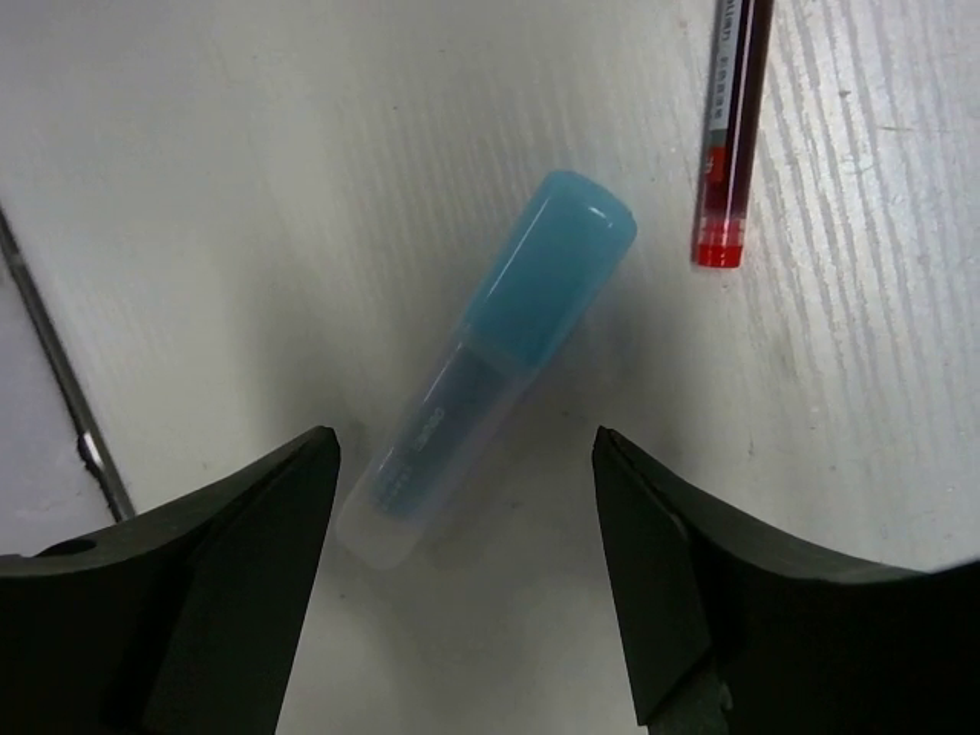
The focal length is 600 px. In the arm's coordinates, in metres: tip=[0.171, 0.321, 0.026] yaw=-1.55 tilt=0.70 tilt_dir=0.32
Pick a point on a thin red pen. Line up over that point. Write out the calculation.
Thin red pen: pixel (740, 46)
Spot straight below the gripper: (471, 436)
Gap right in the image ≈ 0.058 m
Gap up in the image ≈ 0.088 m
Image right, in the arm's axes = (cos(yaw), sin(yaw)) = (cos(-1.55), sin(-1.55)) = (0.021, -1.000)
Image up, in the arm's axes = (-sin(yaw), cos(yaw)) = (1.000, 0.021)
Move = gap right · image right + gap up · image up = 0.058 · (0.021, -1.000) + 0.088 · (1.000, 0.021) = (0.089, -0.056) m
Goal = tip + move = (0.171, 0.321) + (0.089, -0.056) = (0.260, 0.265) m
Distance to move = √(0.089² + (-0.056)²) = 0.105 m
Lined up already (within 0.02 m)? 0.105 ≥ 0.02, so no
